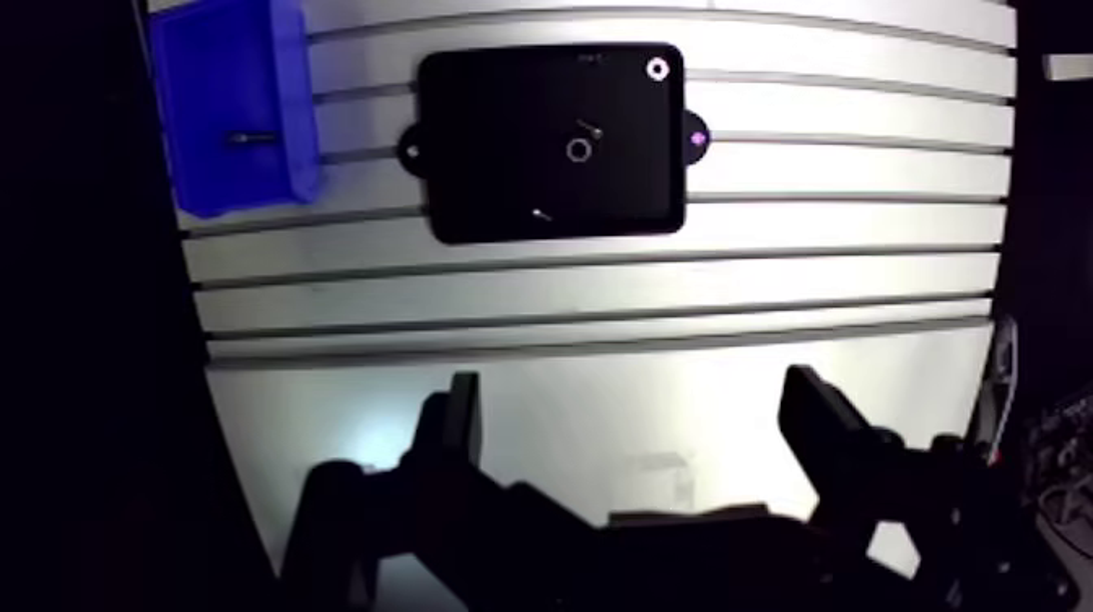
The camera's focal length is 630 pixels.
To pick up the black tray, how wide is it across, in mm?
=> Roughly 151 millimetres
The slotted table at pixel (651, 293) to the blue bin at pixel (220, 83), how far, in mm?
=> Roughly 405 millimetres
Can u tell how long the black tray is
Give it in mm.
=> Roughly 241 millimetres
